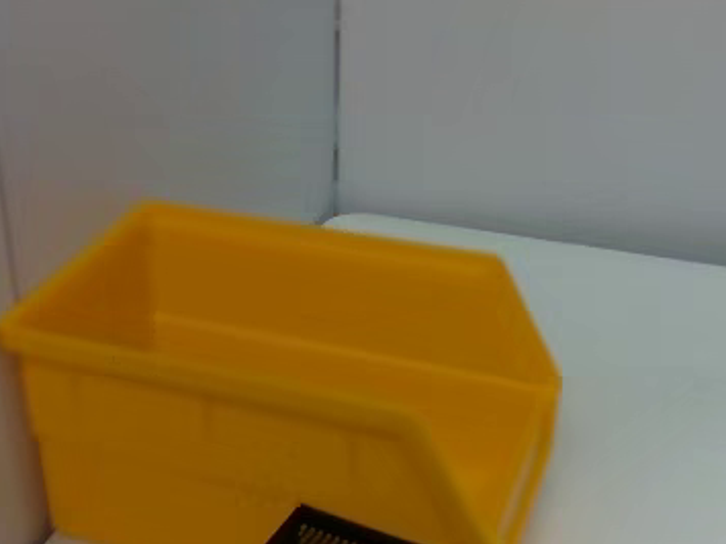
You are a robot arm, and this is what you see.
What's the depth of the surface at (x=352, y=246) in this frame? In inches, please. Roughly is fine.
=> Approximately 23 in.
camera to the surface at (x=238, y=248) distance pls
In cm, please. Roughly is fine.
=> The surface at (x=238, y=248) sits about 60 cm away.
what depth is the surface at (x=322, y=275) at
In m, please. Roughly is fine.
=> Approximately 0.59 m.
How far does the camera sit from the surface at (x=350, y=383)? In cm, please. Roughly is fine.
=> 61 cm, roughly.
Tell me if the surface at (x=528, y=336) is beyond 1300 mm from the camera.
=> No.
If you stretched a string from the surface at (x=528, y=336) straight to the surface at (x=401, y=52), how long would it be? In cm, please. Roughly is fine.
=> I get 33 cm.
